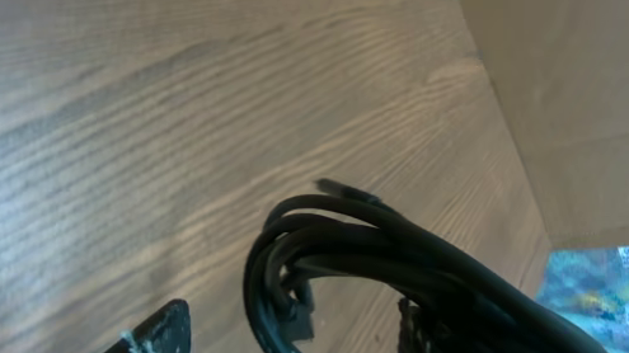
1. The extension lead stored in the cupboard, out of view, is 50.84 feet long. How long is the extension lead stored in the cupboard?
50.84 feet
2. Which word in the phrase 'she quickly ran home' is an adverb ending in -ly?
The adverb ending in -ly is 'quickly'.
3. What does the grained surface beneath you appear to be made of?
Wood or a wood-look laminate
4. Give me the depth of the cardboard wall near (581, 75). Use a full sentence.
Along the camera's viewing axis, the cardboard wall near (581, 75) is 71.2 cm out.
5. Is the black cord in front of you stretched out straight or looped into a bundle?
It is looped into a bundle.
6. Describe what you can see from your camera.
A bundle of black cable is in the foreground, above a surface with a wood-grain pattern. Dark gripper tips show at the bottom edge. On the right there is a plain tan surface, with a patch of blue, multicoloured pattern below it.
